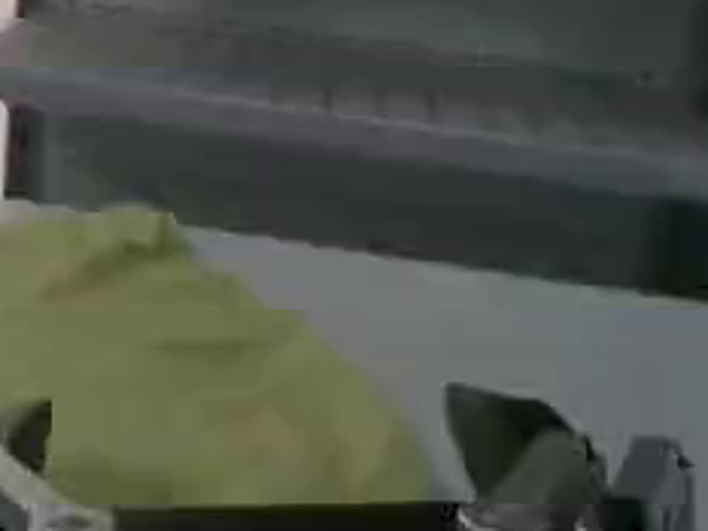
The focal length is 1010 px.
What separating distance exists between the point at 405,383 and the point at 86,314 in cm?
13.4

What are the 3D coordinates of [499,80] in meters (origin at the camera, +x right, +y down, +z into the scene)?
(0.177, -0.232, 1.275)

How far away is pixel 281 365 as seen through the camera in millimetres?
396

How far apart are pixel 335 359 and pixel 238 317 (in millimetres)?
55

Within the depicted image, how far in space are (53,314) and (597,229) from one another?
45.01 inches

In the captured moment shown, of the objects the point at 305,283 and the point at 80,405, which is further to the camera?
the point at 305,283

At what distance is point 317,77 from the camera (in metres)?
1.164

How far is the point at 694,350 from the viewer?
1.577ft

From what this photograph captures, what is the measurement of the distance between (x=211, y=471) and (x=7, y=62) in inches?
32.83

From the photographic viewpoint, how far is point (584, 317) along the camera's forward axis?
19.61 inches

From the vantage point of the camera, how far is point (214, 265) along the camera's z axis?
18.93 inches

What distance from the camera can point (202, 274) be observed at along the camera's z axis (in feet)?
1.526

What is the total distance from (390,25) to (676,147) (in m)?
0.430

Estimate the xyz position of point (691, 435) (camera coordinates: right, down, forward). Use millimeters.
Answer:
(127, 64, 406)

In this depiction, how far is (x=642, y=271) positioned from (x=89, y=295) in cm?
116.4

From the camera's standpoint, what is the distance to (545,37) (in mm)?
1381

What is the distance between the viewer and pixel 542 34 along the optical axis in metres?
1.379

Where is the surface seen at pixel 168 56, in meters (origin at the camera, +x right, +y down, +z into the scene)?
(-0.221, -0.247, 1.161)

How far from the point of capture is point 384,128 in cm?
103.9
